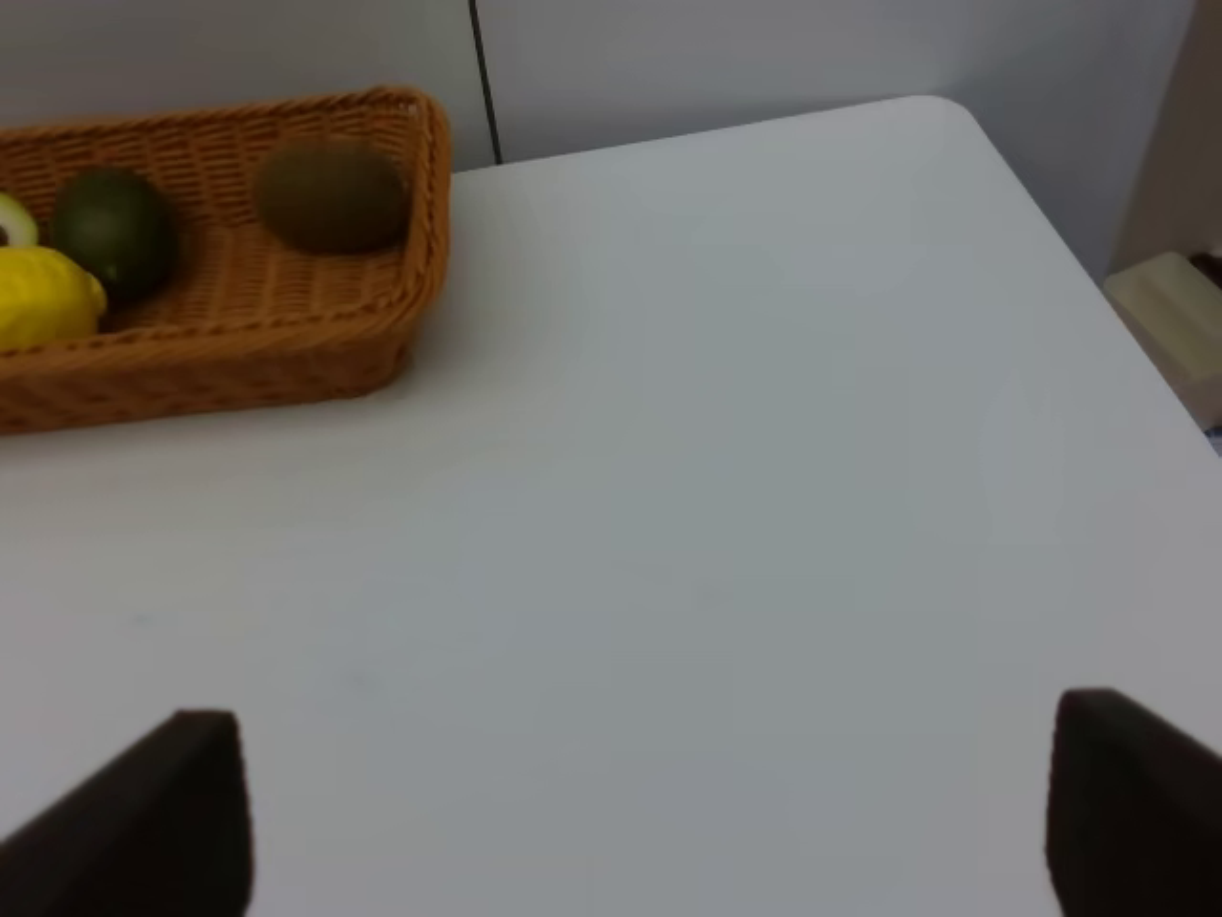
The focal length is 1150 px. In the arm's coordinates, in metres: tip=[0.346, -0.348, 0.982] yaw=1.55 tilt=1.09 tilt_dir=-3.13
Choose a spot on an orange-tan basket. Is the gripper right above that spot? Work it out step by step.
Orange-tan basket: pixel (210, 363)
Spot straight below the gripper: below the picture
Error right in the picture ≈ -0.189 m
Error up in the picture ≈ 0.304 m
Picture right, in the arm's axes = (cos(yaw), sin(yaw)) = (cos(1.55), sin(1.55)) = (0.021, 1.000)
Picture up, in the arm's axes = (-sin(yaw), cos(yaw)) = (-1.000, 0.021)
Move = error right × picture right + error up × picture up = -0.189 × (0.021, 1.000) + 0.304 × (-1.000, 0.021) = (-0.308, -0.183) m
New position = tip + move = (0.346, -0.348) + (-0.308, -0.183) = (0.038, -0.531) m
Distance to move = √((-0.308)² + (-0.183)²) = 0.358 m
Lined up (within 0.02 m)? 0.358 ≥ 0.02, so no
